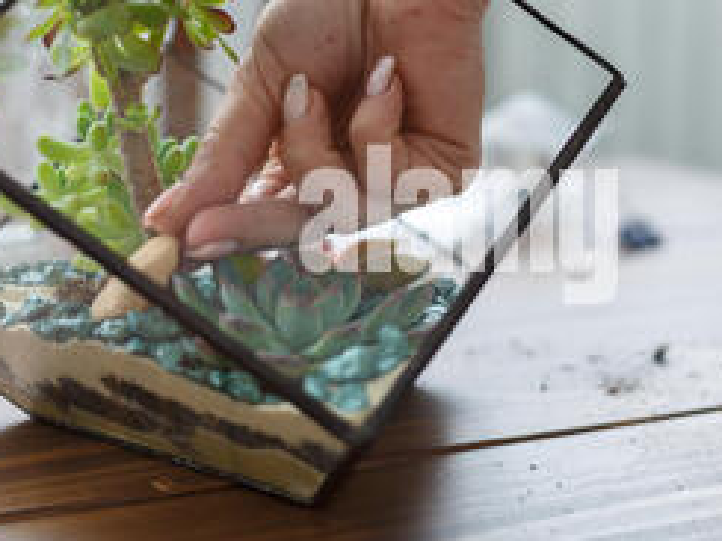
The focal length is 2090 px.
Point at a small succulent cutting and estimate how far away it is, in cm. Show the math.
Pixel: (303, 308)
Opposite edges: (176, 291), (427, 320)
Size in pixels = sqrt((427 - 176)^2 + (320 - 291)^2) = 253 px
Real size ≈ 9.4 cm
Distance = focal length * real size / size in pixels = 2090 * 9.4 / 253 = 77.7 cm
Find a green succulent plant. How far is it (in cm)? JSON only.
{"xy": [119, 66], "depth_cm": 83.8}
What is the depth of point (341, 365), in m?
0.755
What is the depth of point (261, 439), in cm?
79.4
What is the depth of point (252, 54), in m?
0.820
